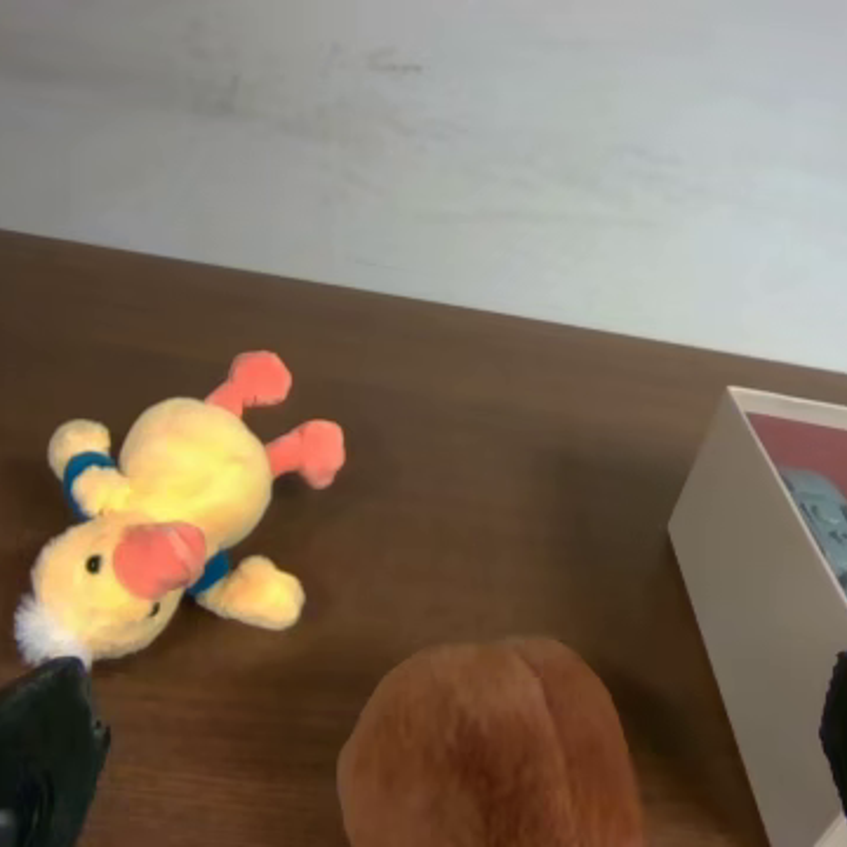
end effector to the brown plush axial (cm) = 6.2
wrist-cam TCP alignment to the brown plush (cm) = right 0.4, down 8.5
